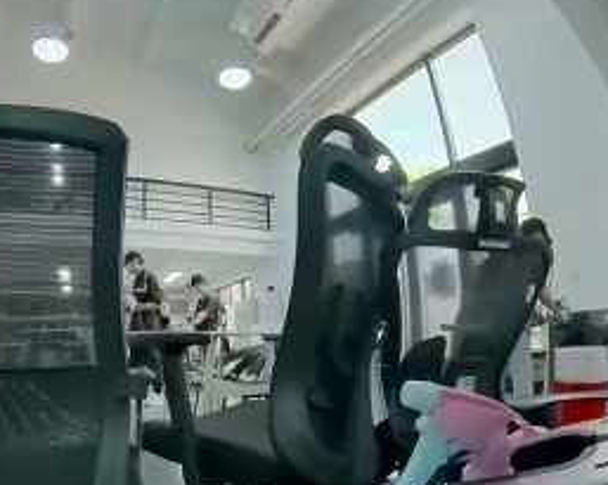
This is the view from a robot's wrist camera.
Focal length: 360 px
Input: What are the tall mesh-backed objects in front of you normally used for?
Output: They are office chairs, used for sitting on.
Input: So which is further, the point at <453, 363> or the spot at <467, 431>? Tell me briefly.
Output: My answer is the point at <453, 363>.
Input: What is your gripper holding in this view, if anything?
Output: Nothing that can be seen.
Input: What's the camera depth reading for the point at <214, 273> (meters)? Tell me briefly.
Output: About 5.22 m.
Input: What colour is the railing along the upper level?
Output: Black.
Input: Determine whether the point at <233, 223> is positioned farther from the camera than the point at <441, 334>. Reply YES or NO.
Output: YES
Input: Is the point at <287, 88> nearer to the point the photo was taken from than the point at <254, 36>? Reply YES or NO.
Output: NO
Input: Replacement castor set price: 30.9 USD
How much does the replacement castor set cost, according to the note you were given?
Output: The replacement castor set costs 30.9 USD.
